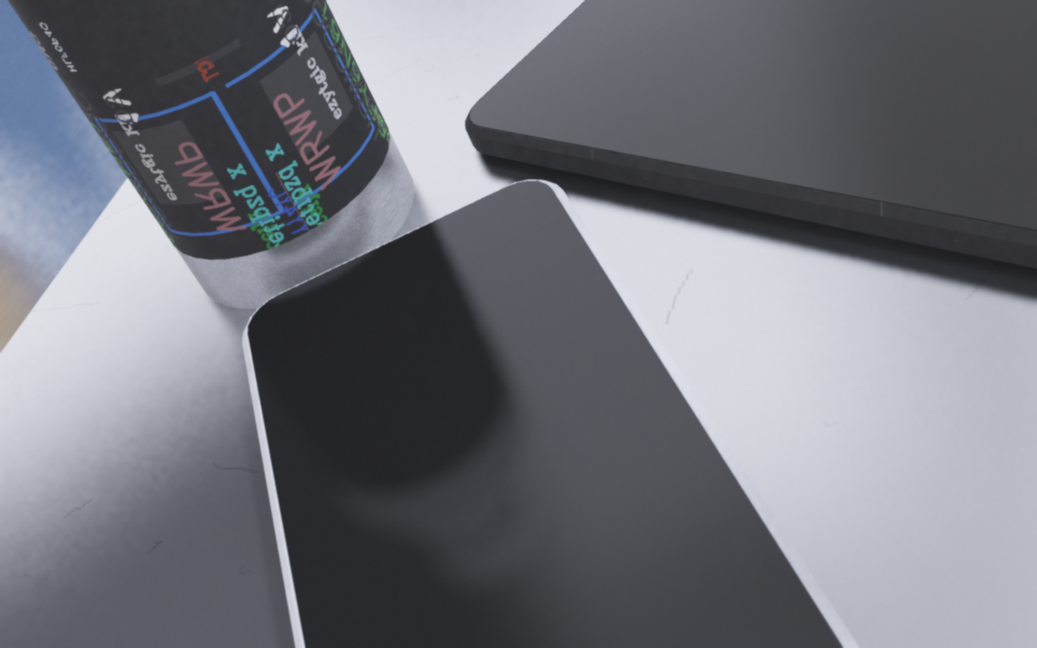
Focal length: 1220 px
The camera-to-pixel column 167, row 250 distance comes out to 308 millimetres.
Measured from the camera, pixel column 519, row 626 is 176 millimetres away.
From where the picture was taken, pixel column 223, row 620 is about 208 millimetres away.
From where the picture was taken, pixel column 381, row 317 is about 242 millimetres away.
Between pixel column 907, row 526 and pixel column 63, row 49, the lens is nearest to pixel column 907, row 526.
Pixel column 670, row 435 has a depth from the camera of 194 millimetres.
